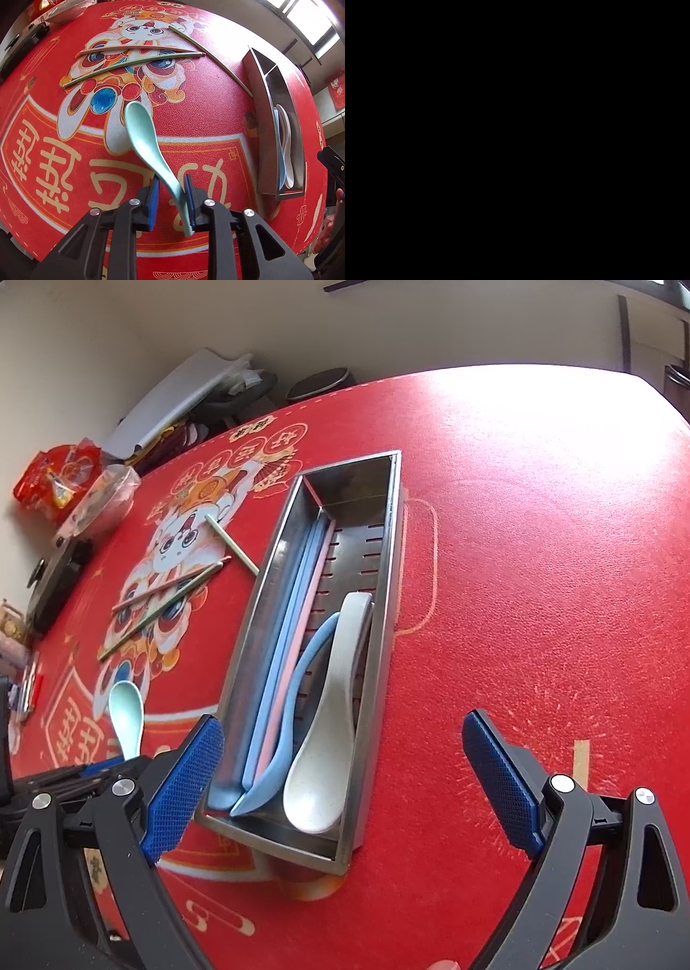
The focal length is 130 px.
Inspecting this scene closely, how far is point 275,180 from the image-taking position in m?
0.115

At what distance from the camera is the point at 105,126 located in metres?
0.135

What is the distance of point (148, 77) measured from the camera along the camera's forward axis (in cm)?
16.0

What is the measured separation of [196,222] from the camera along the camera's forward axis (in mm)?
66

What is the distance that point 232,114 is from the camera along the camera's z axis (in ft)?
0.554

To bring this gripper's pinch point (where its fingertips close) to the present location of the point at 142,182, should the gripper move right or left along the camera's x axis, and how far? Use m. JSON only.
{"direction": "left", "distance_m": 0.029}

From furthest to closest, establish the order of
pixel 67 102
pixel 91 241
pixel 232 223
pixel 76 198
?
1. pixel 67 102
2. pixel 76 198
3. pixel 232 223
4. pixel 91 241

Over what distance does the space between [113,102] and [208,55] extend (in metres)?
0.185

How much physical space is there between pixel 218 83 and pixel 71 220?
10.55 inches

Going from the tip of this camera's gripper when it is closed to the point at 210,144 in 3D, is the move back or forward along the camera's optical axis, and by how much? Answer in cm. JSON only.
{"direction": "forward", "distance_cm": 2.0}

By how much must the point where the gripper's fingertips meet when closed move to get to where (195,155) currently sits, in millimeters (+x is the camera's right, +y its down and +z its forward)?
(27, -21, 13)

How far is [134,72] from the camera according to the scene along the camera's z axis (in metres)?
0.160

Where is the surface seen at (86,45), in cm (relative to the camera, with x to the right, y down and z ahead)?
(-16.4, -19.0, 16.3)

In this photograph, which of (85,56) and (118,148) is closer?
(118,148)

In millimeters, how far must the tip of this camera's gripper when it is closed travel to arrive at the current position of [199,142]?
50

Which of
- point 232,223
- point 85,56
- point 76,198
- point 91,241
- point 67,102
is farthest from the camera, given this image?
point 85,56

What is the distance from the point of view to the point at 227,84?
184mm

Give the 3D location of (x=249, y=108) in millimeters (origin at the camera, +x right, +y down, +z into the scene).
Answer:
(124, -55, 179)

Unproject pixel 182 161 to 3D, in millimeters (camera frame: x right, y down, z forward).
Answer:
(12, 19, 140)

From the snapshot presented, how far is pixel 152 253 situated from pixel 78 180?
0.115 m

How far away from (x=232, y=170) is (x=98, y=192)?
0.505ft

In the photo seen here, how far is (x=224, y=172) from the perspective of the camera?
14.5 centimetres

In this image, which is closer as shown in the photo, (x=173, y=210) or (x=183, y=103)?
(x=173, y=210)

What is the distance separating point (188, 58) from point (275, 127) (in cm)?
16.7

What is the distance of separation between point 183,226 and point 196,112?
130mm

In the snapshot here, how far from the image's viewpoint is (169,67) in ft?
0.563

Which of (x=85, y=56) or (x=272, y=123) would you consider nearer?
(x=272, y=123)
